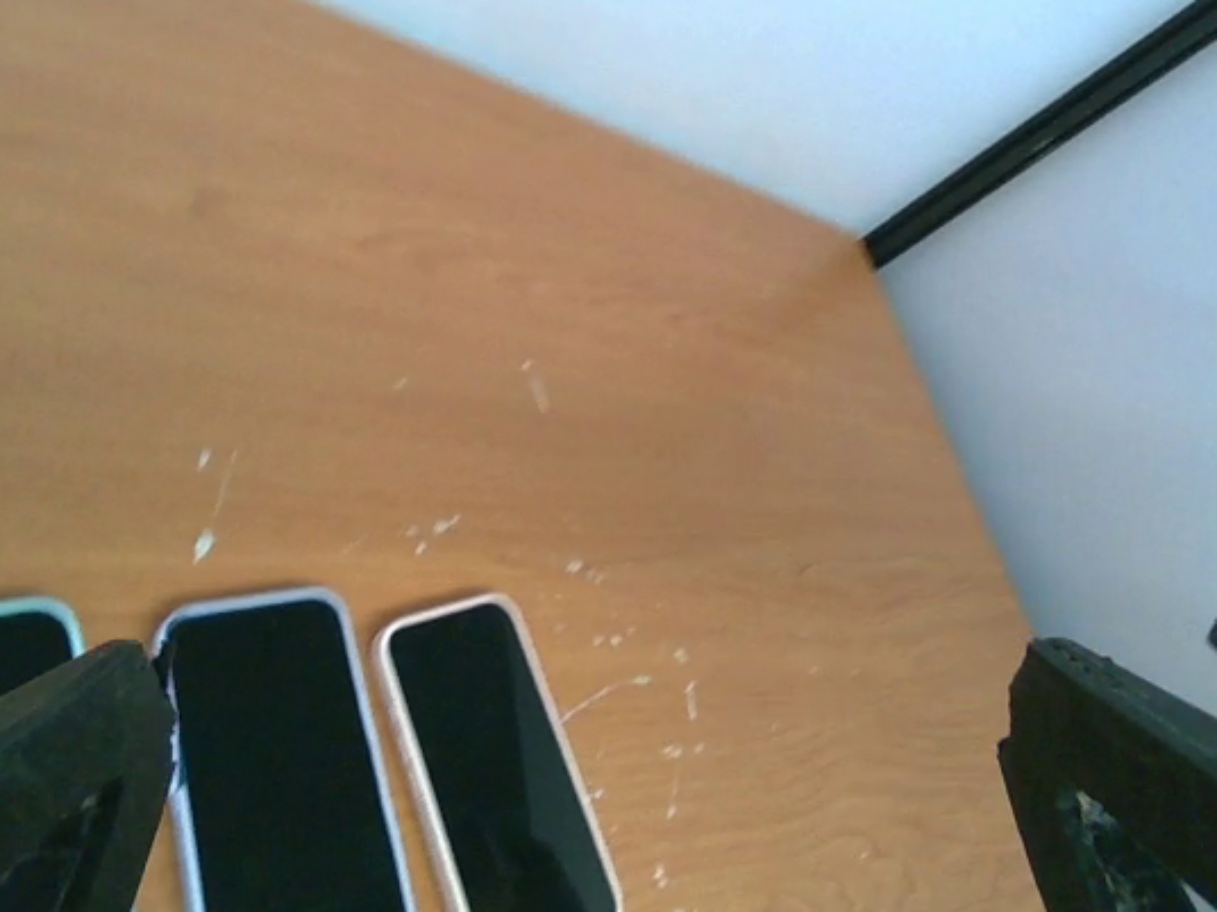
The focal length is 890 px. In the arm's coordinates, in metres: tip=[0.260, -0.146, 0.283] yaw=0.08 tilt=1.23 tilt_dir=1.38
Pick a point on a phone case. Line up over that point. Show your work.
Phone case: pixel (432, 822)
Spot straight below the gripper: below the image
Error right in the image ≈ 0.128 m
Error up in the image ≈ 0.056 m
Image right, in the arm's axes = (cos(yaw), sin(yaw)) = (cos(0.08), sin(0.08)) = (0.997, 0.080)
Image up, in the arm's axes = (-sin(yaw), cos(yaw)) = (-0.080, 0.997)
Move = error right × image right + error up × image up = 0.128 × (0.997, 0.080) + 0.056 × (-0.080, 0.997) = (0.123, 0.066) m
New position = tip + move = (0.260, -0.146) + (0.123, 0.066) = (0.383, -0.080) m
Length of the move = √(0.123² + 0.066²) = 0.140 m
Lined up already (within 0.02 m)? 0.140 ≥ 0.02, so no
